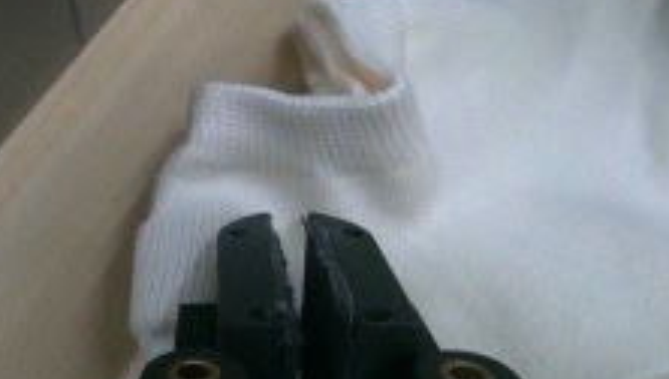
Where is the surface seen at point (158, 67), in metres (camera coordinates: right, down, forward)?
(-0.037, -0.025, 0.134)

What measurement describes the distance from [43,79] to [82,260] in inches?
1.48

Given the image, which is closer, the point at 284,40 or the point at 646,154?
the point at 646,154

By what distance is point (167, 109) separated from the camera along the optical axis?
13.0 cm

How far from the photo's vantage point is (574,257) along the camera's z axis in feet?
0.343

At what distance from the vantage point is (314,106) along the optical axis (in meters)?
0.100

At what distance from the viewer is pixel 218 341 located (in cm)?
7.3

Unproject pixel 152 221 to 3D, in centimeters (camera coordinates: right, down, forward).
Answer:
(-2.9, 0.5, 10.1)

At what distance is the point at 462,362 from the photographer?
0.073m

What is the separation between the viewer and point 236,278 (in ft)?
0.268

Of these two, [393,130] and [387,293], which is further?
[393,130]

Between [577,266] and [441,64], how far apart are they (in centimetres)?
4.0

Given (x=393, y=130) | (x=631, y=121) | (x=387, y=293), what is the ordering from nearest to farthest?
(x=387, y=293) → (x=393, y=130) → (x=631, y=121)

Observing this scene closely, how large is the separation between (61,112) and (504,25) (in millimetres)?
86

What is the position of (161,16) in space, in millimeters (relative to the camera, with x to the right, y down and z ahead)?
(-38, -37, 139)

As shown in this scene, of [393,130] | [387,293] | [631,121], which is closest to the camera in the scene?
[387,293]

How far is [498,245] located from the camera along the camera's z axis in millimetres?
104

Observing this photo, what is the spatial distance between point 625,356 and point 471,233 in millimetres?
27

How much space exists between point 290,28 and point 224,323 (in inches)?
3.38

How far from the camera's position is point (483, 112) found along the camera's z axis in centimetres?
11.7

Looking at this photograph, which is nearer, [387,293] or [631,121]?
[387,293]

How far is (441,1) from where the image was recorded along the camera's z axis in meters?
0.124

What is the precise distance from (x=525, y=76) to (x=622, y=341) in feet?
0.160
